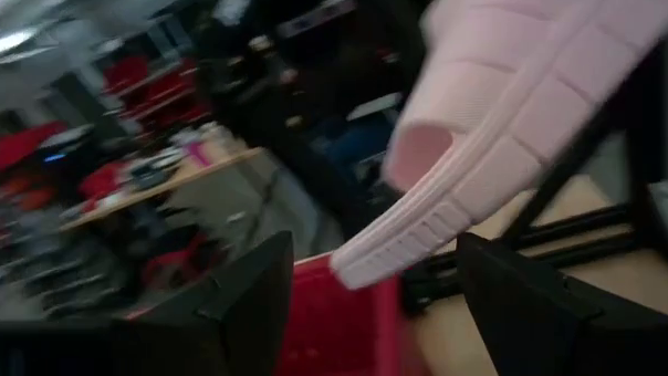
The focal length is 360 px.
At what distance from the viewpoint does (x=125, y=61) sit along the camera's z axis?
15.088 ft

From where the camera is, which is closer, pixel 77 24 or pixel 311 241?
pixel 311 241

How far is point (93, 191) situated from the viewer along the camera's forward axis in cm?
252.5

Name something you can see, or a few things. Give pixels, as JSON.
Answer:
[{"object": "held slide", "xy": [519, 118]}]

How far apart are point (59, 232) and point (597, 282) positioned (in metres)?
3.022

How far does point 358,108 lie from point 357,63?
21.7cm

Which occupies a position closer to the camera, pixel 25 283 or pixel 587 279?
pixel 587 279

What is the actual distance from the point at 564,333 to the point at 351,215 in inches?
16.63

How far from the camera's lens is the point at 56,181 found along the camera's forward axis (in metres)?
2.503

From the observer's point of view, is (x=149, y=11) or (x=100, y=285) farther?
(x=149, y=11)

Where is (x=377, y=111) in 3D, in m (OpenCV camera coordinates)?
(0.221, -0.386, 1.796)

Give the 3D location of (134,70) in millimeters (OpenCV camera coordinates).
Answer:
(-2557, -1511, 4635)

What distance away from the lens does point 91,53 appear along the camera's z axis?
4.588 m

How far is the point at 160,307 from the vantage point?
2.46 inches

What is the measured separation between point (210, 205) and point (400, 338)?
11.688 feet

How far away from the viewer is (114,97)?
4.724 metres

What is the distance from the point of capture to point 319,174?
1.557ft

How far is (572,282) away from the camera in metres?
0.070
